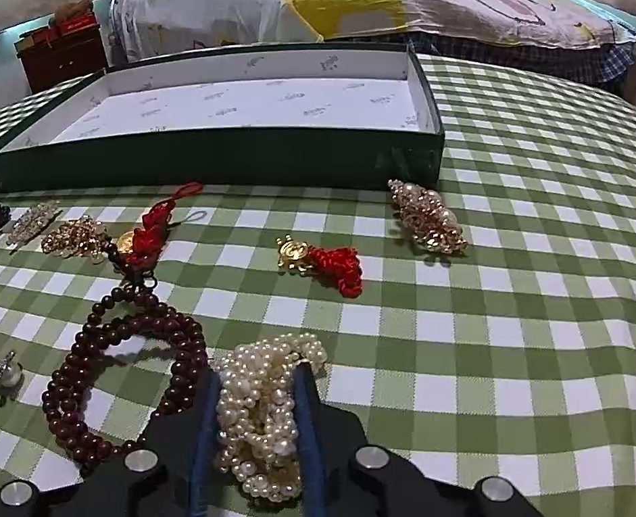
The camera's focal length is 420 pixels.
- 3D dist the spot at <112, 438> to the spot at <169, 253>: 9.6 cm.
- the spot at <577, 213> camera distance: 20.7 cm.
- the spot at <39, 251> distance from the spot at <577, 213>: 30.9 cm.
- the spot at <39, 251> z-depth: 19.5 cm.
